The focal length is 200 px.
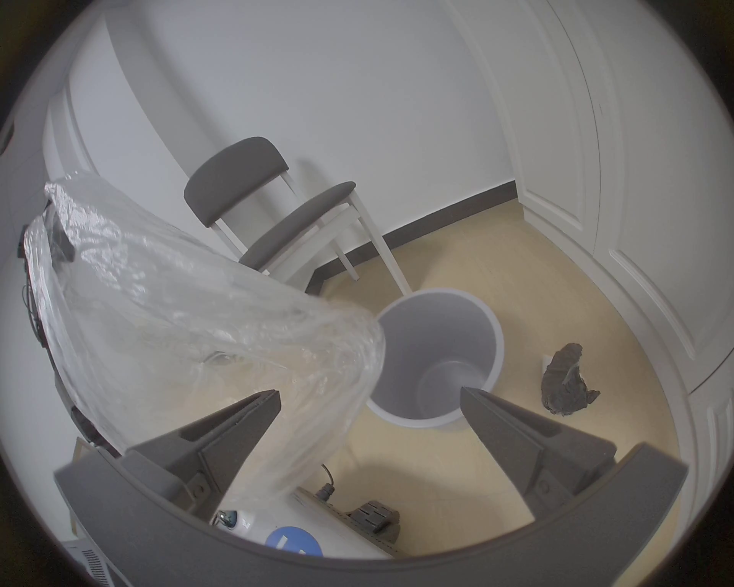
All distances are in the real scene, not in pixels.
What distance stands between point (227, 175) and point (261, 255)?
0.476 m

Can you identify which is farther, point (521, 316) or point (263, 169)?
point (263, 169)

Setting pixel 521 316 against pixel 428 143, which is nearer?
pixel 521 316

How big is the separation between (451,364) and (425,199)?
2.395ft

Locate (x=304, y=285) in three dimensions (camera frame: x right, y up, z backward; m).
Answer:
(-0.330, 0.048, -1.021)

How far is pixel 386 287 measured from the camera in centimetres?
82.4

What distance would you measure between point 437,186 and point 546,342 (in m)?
0.750

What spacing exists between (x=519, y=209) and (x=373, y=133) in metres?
0.718

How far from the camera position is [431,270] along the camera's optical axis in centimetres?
74.9

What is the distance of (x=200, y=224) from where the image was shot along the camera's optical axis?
66.7 cm

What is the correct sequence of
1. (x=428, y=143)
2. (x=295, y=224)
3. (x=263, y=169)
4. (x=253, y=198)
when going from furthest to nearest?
(x=253, y=198), (x=428, y=143), (x=263, y=169), (x=295, y=224)

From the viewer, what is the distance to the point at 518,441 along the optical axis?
0.045m

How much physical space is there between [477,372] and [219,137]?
1.354 m

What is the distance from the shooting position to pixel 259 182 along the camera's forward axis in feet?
2.020

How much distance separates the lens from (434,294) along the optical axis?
34.1 centimetres

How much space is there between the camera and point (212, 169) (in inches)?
20.37

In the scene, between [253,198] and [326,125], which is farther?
[253,198]

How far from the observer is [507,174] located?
708 mm

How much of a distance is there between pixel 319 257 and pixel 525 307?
98.1cm

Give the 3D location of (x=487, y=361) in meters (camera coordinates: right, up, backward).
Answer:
(0.210, -0.116, -0.299)

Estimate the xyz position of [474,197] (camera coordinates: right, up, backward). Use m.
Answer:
(0.509, 0.456, -0.803)

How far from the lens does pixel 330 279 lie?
1.152 meters

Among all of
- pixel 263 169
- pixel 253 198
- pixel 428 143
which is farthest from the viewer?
pixel 253 198
